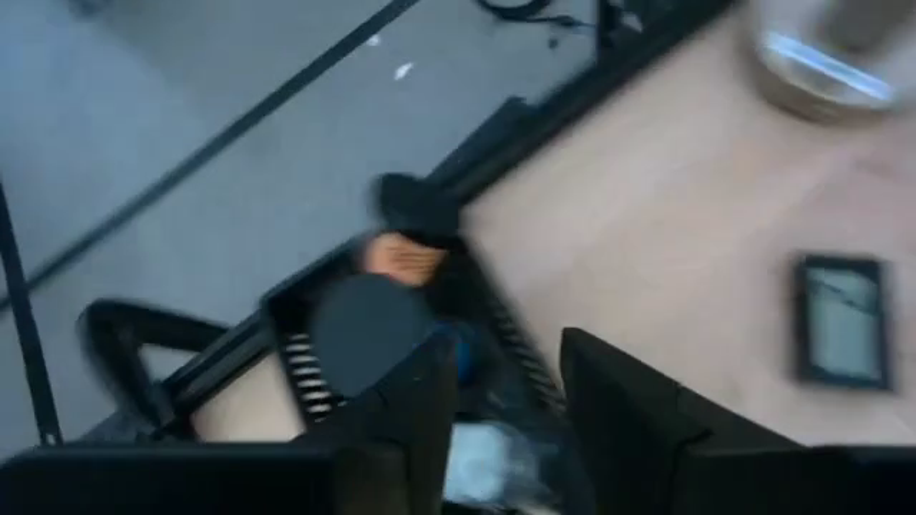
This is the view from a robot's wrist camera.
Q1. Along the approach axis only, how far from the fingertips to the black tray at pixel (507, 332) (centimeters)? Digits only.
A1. 8.8

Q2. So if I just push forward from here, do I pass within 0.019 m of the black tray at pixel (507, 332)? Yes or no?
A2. No.

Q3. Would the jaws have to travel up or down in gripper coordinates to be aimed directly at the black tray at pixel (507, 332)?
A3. down

